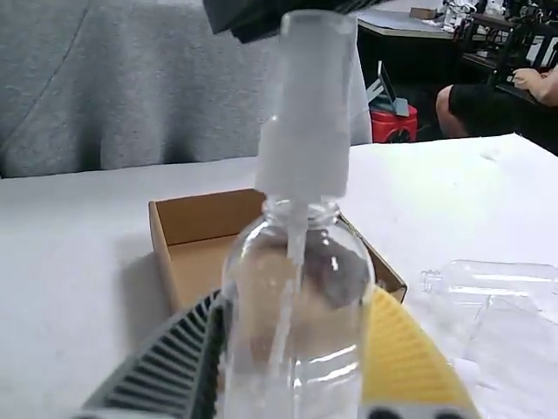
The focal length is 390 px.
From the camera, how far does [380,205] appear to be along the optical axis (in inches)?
19.34

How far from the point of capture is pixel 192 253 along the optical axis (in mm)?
395

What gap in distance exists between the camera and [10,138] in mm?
459

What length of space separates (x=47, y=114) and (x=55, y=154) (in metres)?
0.05

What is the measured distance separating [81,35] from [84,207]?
7.29 inches

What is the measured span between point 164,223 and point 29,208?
0.549 feet

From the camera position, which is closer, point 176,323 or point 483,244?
point 176,323

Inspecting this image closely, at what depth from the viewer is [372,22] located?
199.6 cm

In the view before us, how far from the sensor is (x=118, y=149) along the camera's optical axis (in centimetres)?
50.1

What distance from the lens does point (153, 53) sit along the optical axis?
45.5cm

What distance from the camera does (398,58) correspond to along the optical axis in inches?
79.15

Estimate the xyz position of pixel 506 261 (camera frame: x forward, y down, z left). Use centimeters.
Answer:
(41.0, 5.1, -23.6)

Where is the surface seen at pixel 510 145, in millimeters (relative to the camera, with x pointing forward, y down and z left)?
(654, -111, -381)

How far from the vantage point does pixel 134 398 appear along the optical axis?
0.257 ft

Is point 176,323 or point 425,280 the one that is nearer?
point 176,323

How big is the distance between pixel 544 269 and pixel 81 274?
45.5 cm

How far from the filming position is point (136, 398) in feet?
0.26

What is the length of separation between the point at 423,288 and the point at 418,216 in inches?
4.83

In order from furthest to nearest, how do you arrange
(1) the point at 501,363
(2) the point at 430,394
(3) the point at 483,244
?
(3) the point at 483,244
(1) the point at 501,363
(2) the point at 430,394

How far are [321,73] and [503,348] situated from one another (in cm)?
32.3

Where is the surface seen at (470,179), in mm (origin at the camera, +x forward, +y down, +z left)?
(550, -46, -265)

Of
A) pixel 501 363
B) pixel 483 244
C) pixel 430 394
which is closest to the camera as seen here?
pixel 430 394
